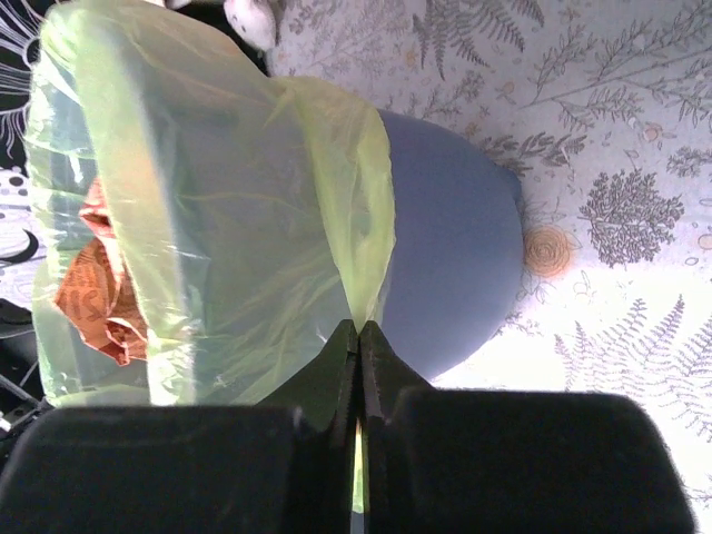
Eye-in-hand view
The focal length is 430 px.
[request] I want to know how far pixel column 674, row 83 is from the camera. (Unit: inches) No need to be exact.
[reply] About 10in.
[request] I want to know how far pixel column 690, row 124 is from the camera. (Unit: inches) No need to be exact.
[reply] About 10in.
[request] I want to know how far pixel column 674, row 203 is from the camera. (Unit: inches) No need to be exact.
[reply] About 10in.
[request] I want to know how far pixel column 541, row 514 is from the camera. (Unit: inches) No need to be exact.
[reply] About 1in.
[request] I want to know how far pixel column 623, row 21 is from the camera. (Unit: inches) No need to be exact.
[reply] About 10in.
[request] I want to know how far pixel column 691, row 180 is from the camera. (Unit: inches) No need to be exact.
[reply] About 10in.
